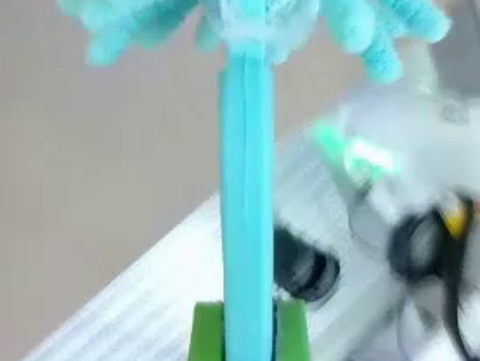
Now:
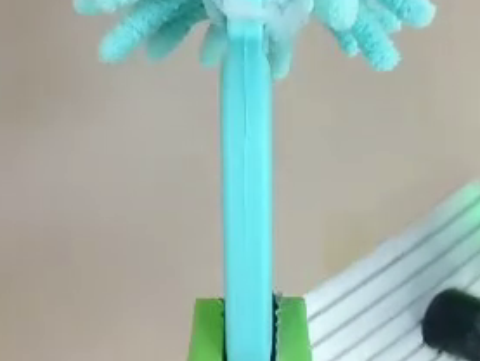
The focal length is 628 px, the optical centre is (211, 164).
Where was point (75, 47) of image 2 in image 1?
out of view
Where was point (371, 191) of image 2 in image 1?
[124, 218]
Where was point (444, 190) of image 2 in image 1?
[201, 197]
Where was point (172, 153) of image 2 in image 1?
out of view
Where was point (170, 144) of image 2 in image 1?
out of view
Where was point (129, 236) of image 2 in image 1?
out of view
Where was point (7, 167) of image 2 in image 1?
out of view
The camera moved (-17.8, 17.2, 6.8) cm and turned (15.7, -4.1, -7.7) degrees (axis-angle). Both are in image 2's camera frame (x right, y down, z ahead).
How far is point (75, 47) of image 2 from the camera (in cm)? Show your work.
Same point in image 1: out of view, so can't triangulate
Estimated depth ≈ 37.1 cm
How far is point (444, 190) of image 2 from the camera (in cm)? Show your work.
Same point in image 1: (201, 197)
Lens distortion: too large to triangulate
Estimated depth ≈ 50.2 cm
